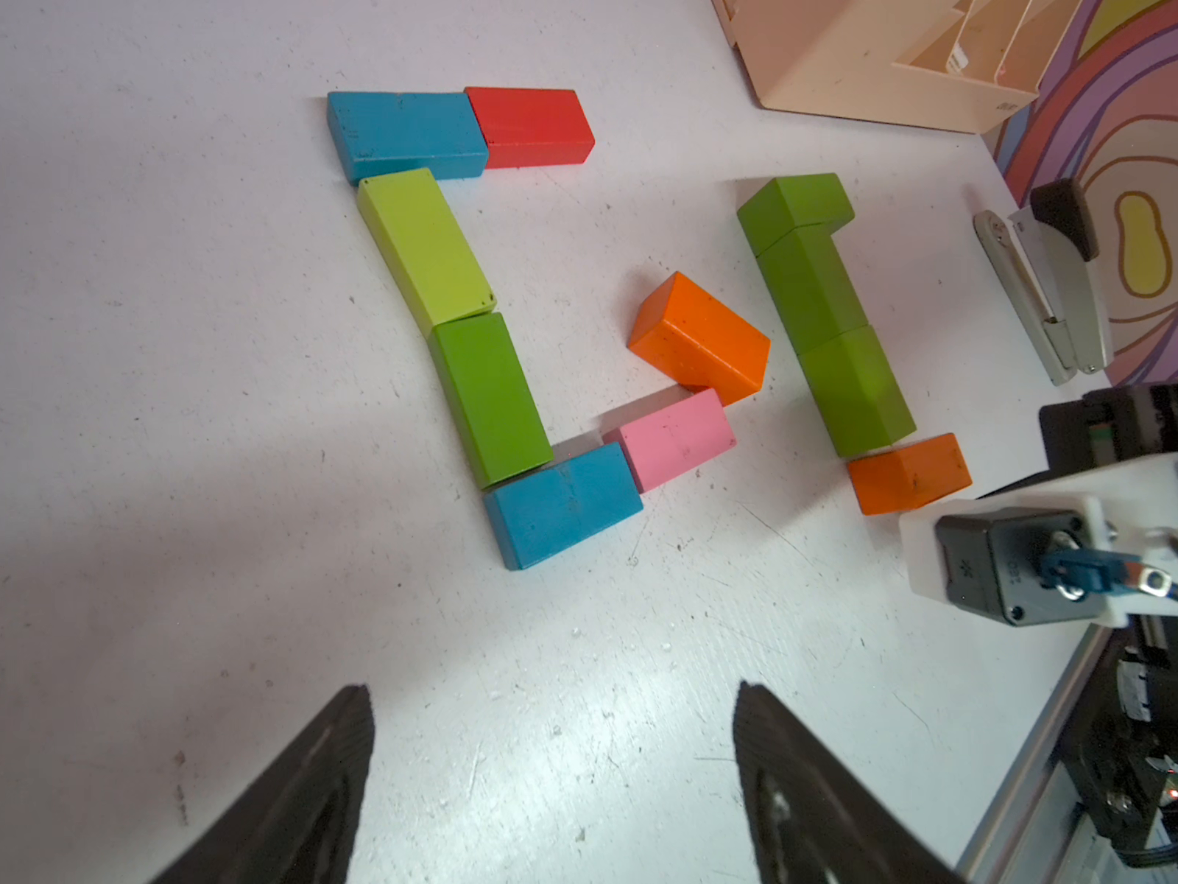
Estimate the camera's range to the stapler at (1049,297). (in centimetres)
approximately 41 cm
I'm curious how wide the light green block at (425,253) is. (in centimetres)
approximately 3 cm
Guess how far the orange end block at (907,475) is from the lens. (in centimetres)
approximately 26 cm
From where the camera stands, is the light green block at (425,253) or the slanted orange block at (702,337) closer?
the light green block
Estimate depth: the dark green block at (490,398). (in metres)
approximately 0.19 m
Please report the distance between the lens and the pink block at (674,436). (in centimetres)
approximately 22 cm
